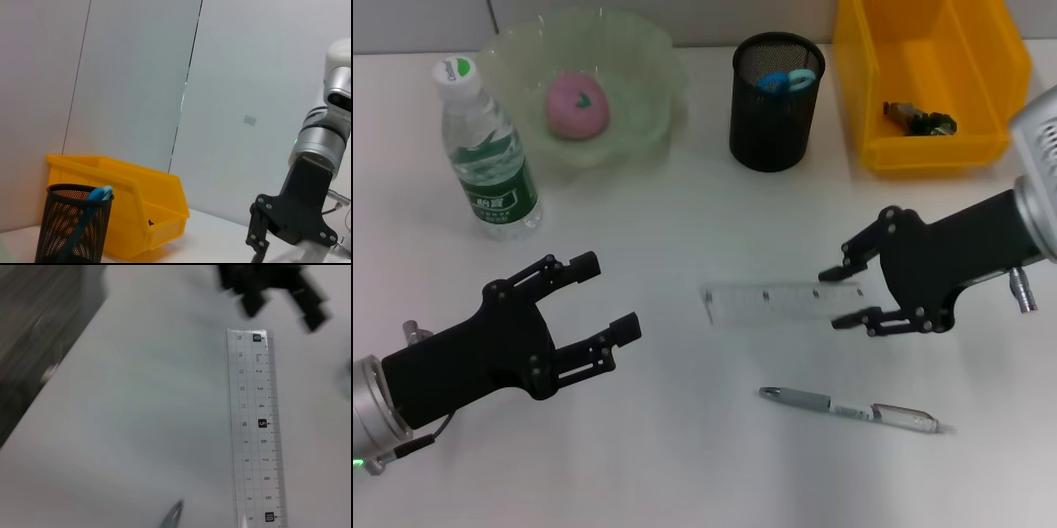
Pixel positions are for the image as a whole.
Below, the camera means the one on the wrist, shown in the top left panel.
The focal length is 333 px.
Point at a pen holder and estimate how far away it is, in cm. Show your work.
Location: (71, 227)
Edges: (42, 219), (106, 230)
Apparent size = sqrt((106 - 42)^2 + (230 - 219)^2) = 65 px
Physical size ≈ 7.7 cm
Depth = focal length * physical size / apparent size = 333 * 7.7 / 65 = 39.4 cm
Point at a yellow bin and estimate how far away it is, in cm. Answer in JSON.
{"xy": [142, 211], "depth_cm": 47.2}
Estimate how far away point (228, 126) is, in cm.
89.0
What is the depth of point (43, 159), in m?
0.559
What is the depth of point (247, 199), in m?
0.857
